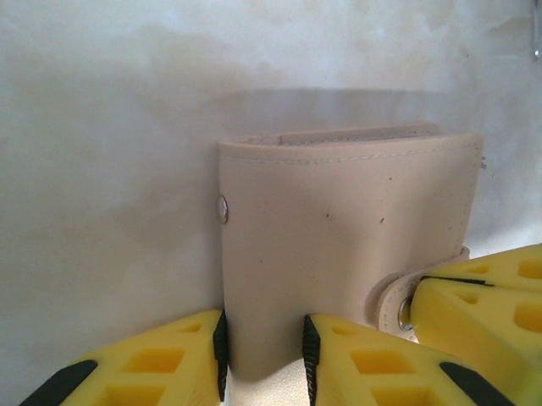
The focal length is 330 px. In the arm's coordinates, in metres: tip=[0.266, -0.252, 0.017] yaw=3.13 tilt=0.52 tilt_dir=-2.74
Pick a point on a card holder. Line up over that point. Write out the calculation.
Card holder: pixel (347, 237)
Where the gripper would land: (268, 327)
Gap right in the image ≈ 0.016 m
Gap up in the image ≈ 0.028 m
Image right, in the arm's axes = (cos(yaw), sin(yaw)) = (cos(3.13), sin(3.13)) = (-1.000, 0.012)
Image up, in the arm's axes = (-sin(yaw), cos(yaw)) = (-0.012, -1.000)
Move = gap right × image right + gap up × image up = 0.016 × (-1.000, 0.012) + 0.028 × (-0.012, -1.000) = (-0.016, -0.028) m
New position = tip + move = (0.266, -0.252) + (-0.016, -0.028) = (0.250, -0.280) m
Length of the move = √((-0.016)² + (-0.028)²) = 0.032 m
Lined up before moving (within 0.02 m)? 0.032 ≥ 0.02, so no
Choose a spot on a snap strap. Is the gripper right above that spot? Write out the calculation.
Snap strap: pixel (396, 303)
Where the gripper would land: (268, 327)
Gap right in the image ≈ 0.035 m
Gap up in the image ≈ 0.005 m
Image right, in the arm's axes = (cos(yaw), sin(yaw)) = (cos(3.13), sin(3.13)) = (-1.000, 0.012)
Image up, in the arm's axes = (-sin(yaw), cos(yaw)) = (-0.012, -1.000)
Move = gap right × image right + gap up × image up = 0.035 × (-1.000, 0.012) + 0.005 × (-0.012, -1.000) = (-0.035, -0.005) m
New position = tip + move = (0.266, -0.252) + (-0.035, -0.005) = (0.231, -0.257) m
Length of the move = √((-0.035)² + (-0.005)²) = 0.035 m
Lined up (within 0.02 m)? 0.035 ≥ 0.02, so no
